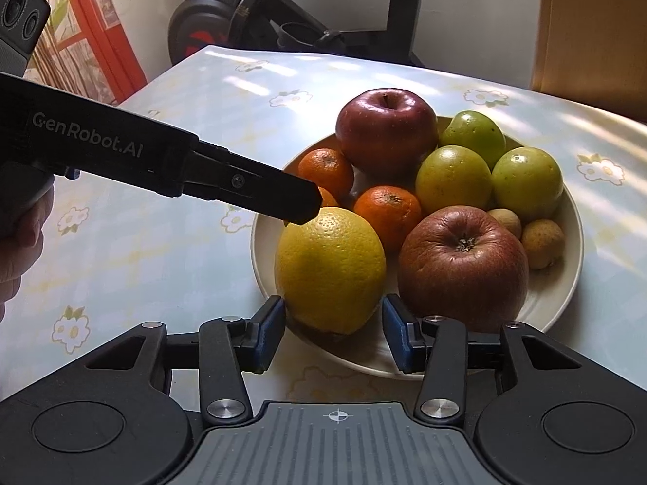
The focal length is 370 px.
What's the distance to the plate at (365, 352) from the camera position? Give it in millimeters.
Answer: Estimated at 170 mm.
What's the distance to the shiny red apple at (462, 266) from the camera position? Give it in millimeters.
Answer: Estimated at 139 mm.
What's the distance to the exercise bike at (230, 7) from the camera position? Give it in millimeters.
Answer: Estimated at 826 mm.
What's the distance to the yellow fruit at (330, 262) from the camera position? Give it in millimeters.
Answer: Estimated at 161 mm.
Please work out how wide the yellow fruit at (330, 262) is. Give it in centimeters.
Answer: About 5.3 cm, judging by the image.
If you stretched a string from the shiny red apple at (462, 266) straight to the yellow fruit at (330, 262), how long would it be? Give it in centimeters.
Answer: roughly 5.8 cm
